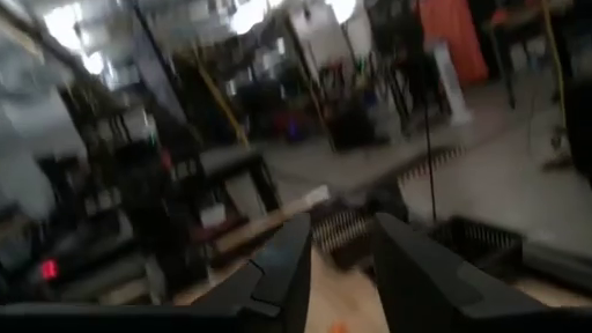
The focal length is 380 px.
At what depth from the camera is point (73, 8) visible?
361.2 cm

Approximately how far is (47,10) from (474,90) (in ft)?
16.826

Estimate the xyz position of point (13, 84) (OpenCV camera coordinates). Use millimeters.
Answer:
(-2475, -715, 3312)

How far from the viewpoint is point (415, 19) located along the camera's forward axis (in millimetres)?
4512

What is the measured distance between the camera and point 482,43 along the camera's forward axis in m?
4.531

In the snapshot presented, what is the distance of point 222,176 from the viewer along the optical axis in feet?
3.977

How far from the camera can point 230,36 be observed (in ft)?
15.112

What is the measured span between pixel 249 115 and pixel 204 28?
1179 millimetres

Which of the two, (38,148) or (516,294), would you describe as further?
(38,148)

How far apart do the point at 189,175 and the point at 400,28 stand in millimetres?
4509

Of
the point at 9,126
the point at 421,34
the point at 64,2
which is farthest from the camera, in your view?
the point at 421,34

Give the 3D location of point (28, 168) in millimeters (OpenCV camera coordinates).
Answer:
(-2361, 14, 3343)

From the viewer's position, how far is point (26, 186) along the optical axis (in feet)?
10.937

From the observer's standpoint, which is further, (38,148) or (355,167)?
(355,167)

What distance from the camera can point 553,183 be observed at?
2.183 m

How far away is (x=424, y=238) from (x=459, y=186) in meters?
2.837

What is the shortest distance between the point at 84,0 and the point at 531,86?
483.7cm

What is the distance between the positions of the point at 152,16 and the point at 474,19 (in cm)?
376.5

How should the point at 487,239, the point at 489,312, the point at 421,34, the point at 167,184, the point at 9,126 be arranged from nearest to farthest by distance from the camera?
the point at 489,312 → the point at 487,239 → the point at 167,184 → the point at 9,126 → the point at 421,34

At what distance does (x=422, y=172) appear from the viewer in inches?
124.76

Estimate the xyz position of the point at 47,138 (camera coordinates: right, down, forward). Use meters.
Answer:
(-2.220, -0.255, 3.390)

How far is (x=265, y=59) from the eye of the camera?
15.703 ft
